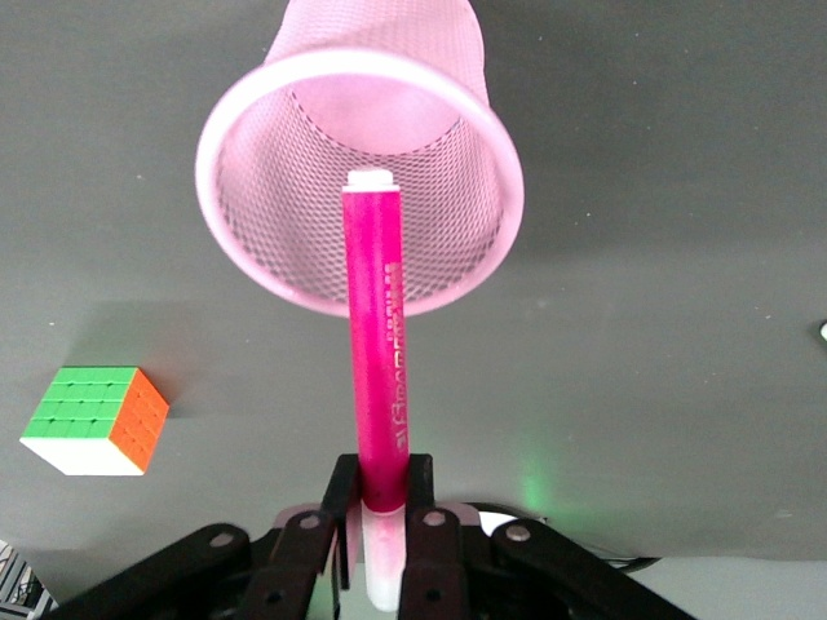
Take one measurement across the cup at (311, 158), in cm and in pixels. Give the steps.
Physical size ~ 8.1 cm
Opposite edges: (197, 158), (517, 158)
Size in pixels = 517 - 197 = 320 px
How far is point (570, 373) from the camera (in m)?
0.37
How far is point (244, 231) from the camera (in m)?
0.15
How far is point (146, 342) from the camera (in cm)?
34.7
